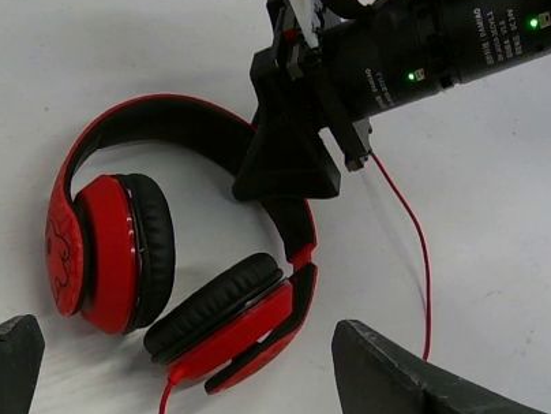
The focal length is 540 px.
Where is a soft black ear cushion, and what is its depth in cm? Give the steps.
Pixel: (221, 299)
Edges: (149, 350), (275, 262)
Size in the image = √((275 - 149)² + (350 - 262)²) = 154 px
Actual size ≈ 8.1 cm
Distance = focal length × actual size / size in the image = 540 × 8.1 / 154 = 28.4 cm
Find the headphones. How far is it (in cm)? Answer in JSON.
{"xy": [109, 237], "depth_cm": 25.7}
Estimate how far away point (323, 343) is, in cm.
38.1
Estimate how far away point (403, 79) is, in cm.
28.6
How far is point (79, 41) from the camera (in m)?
0.394
